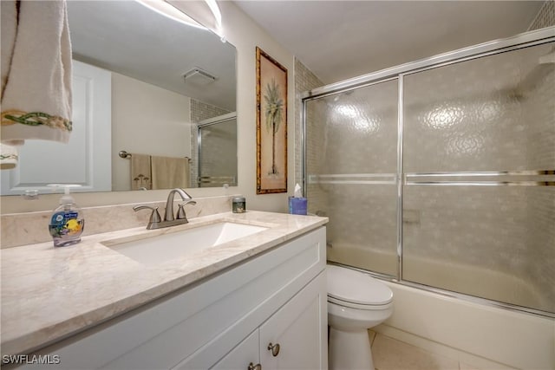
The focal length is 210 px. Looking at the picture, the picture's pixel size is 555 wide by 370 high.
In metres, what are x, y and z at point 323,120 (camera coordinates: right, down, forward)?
(0.44, -0.61, 2.00)

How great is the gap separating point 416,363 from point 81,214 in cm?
175

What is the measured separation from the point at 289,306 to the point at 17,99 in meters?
0.80

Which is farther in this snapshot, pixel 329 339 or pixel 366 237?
pixel 366 237

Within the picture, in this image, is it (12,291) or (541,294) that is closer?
(12,291)

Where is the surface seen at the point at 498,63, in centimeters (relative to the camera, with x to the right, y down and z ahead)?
(140, -77, 134)

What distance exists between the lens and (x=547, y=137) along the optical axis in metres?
1.21

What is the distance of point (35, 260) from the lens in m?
0.47

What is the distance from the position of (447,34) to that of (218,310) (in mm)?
2151

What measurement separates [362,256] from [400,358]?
728mm

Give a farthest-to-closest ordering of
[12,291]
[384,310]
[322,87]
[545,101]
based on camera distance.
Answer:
[322,87] > [545,101] > [384,310] > [12,291]

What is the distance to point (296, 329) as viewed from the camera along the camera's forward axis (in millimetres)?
723

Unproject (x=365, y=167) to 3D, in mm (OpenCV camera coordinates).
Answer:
(786, -155, 1882)

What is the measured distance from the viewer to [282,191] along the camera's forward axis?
5.41ft

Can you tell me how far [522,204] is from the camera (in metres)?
1.31

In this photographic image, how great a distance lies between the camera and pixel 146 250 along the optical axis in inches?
28.3

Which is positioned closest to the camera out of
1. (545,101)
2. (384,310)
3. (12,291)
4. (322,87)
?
(12,291)

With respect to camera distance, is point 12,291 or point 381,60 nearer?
point 12,291

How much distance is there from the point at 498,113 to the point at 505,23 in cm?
58

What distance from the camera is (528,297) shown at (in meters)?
1.24

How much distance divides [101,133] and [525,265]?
2.39 metres

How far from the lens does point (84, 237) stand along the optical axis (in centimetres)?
67

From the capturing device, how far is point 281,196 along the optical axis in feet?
5.42
